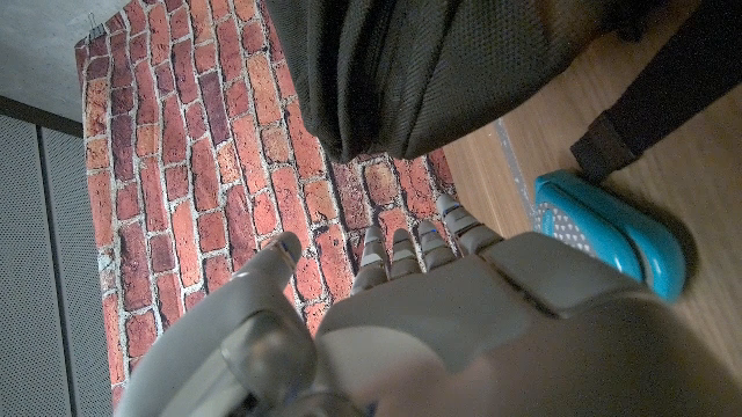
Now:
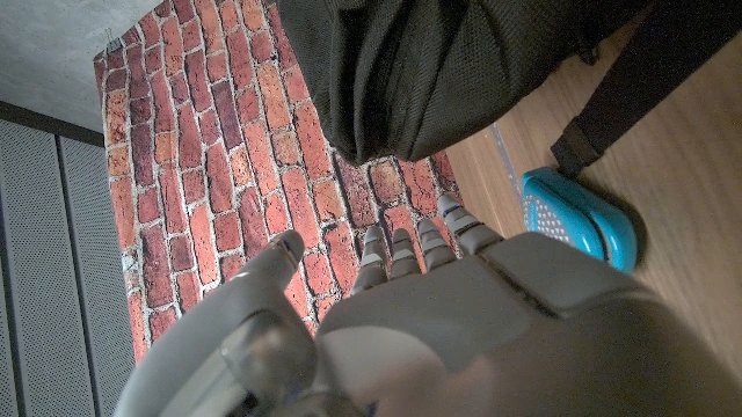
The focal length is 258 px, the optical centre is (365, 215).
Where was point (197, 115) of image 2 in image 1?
[183, 107]
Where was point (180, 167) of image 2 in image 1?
[163, 161]
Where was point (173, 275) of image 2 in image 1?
[152, 276]
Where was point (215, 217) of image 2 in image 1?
[198, 215]
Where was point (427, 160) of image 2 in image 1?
[424, 161]
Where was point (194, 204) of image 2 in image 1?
[176, 201]
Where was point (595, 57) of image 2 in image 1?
[642, 32]
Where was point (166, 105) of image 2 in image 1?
[150, 96]
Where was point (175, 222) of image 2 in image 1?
[156, 220]
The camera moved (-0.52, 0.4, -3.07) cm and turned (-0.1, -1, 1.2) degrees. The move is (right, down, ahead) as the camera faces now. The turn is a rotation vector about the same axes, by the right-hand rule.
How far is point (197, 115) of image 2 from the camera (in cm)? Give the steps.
Match in image 1: (183, 107)
Lens distortion: small, but non-square pixels can throw off triangulation
Depth by eye ≈ 71.6 cm
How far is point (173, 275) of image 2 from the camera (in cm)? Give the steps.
Match in image 1: (152, 276)
Lens distortion: small
Without the rotation = (152, 276) rotated by (0.1, 1, -1.2) degrees = (161, 279)
Disparity in x = 161 − 173 = -12 px
Pixels from centre = 161 − 365 = -204 px
Depth = (focal length × move right − pixels from centre × move ahead) ÷ disparity = (258 × (-0.52) − (-204) × (-3.07)) ÷ (-12) = (-134.16 − 626.28) ÷ (-12) = -760.44 ÷ (-12) = 63.4 cm
